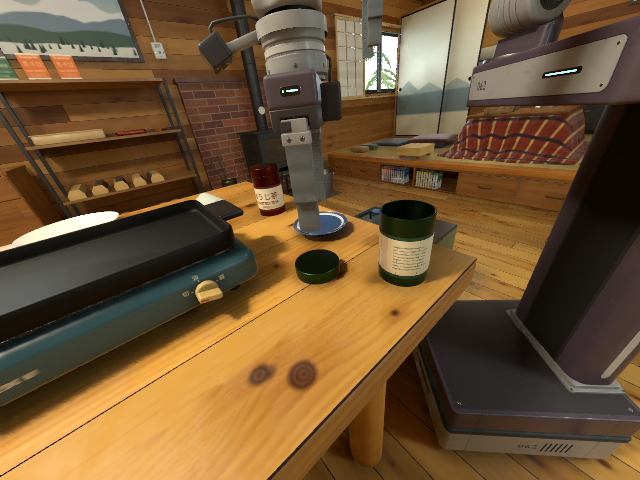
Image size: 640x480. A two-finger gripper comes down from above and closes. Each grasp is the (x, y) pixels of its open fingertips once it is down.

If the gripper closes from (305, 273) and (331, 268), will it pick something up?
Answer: No

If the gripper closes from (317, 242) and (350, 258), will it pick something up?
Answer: No

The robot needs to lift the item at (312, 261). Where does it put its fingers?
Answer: [[291, 272], [344, 265]]

